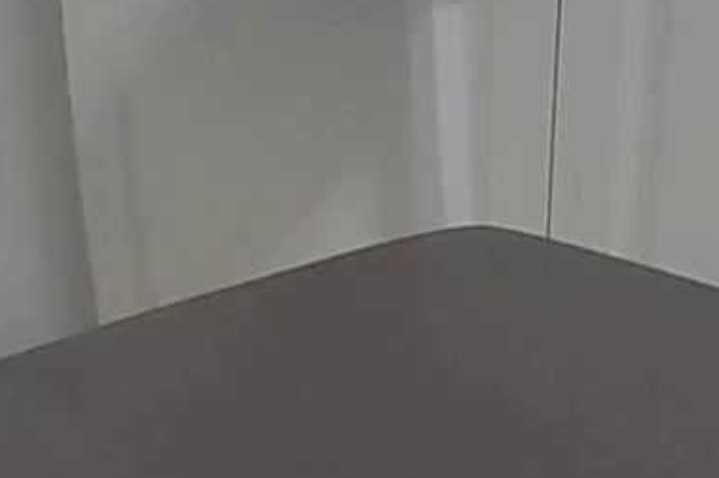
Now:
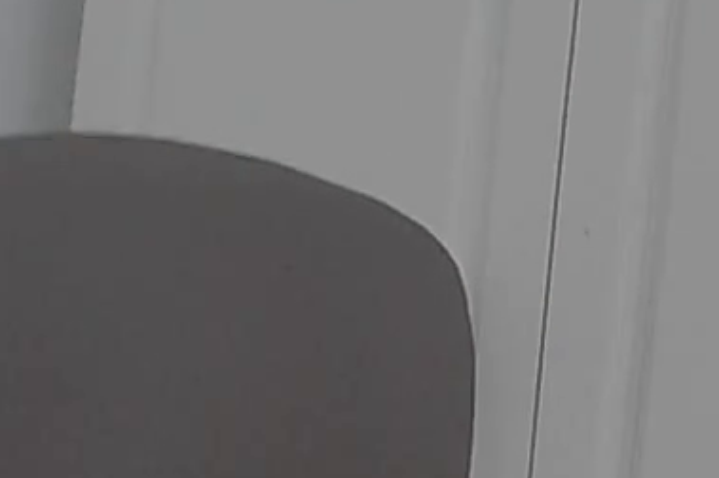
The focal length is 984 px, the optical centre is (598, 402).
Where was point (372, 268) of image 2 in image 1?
out of view
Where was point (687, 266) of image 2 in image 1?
out of view
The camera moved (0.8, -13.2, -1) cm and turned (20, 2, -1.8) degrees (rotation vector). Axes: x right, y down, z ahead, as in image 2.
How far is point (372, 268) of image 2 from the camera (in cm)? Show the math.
Same point in image 1: out of view, so can't triangulate
Depth by eye: about 57.0 cm
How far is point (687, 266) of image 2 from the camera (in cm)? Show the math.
Same point in image 1: out of view, so can't triangulate
Depth by eye: about 66.3 cm
